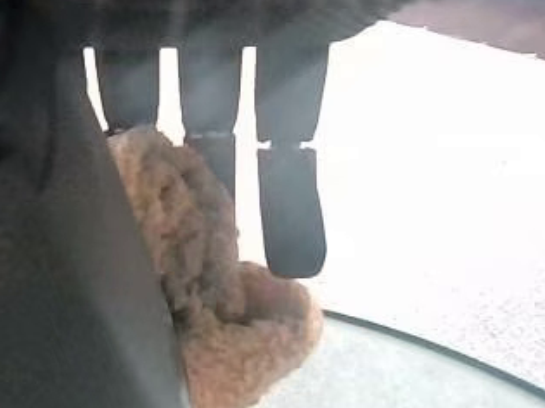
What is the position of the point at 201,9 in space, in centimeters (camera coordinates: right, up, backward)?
(-0.8, 2.3, -6.0)

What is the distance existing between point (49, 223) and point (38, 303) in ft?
0.035

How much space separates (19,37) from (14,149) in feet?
0.037

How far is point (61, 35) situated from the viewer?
0.052 metres

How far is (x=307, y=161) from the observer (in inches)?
4.98

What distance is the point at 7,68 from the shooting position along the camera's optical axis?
4.6 cm

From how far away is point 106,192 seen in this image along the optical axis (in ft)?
0.199

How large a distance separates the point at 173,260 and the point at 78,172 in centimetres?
3.9

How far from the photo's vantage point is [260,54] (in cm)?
11.0

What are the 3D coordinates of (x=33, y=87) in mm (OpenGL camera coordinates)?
(-23, 12, -48)

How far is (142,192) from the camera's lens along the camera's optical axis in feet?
0.291

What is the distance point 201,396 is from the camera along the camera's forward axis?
0.092m

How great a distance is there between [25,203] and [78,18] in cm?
2.2

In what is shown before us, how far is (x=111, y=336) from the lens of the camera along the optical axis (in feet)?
0.214

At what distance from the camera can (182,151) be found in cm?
10.0

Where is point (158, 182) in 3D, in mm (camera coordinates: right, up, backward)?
(-21, 4, -92)
